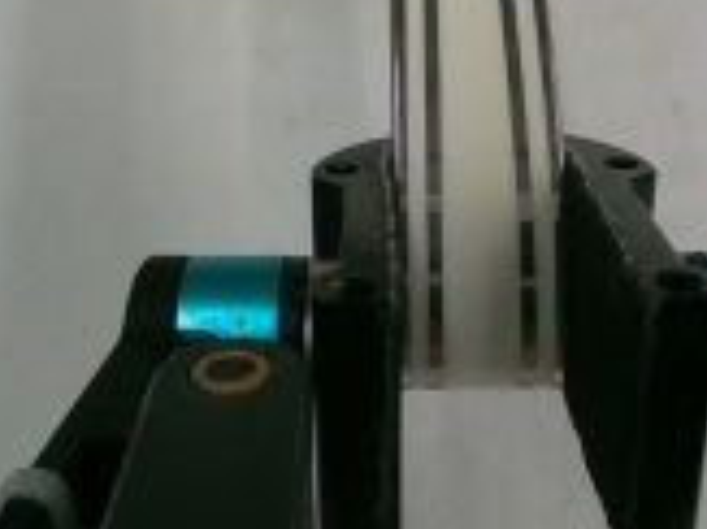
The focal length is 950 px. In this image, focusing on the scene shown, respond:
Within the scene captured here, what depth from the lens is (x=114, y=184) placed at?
0.545 ft

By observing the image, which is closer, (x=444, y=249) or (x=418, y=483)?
(x=444, y=249)

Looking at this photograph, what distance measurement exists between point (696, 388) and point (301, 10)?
0.124 m

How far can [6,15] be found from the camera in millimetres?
173

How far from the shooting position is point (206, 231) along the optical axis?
0.539ft

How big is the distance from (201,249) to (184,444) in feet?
0.336

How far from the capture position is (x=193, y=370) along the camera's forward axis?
0.072 metres

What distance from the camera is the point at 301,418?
0.066 meters

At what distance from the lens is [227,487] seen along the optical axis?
59mm

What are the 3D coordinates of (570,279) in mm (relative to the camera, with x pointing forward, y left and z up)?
(82, -19, -1)

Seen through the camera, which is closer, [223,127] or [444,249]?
[444,249]

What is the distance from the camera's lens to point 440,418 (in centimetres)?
15.8

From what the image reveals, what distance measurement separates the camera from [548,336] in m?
0.083

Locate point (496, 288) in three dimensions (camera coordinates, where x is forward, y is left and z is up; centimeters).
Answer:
(8.1, -1.2, -0.2)

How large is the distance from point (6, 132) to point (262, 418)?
12.1 cm

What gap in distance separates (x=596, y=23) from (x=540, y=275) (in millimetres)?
111

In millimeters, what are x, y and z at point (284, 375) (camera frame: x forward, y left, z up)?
(71, 5, -8)

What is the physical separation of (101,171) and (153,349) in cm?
9.3

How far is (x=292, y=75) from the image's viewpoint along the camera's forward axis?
0.172 meters

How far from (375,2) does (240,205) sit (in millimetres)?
48
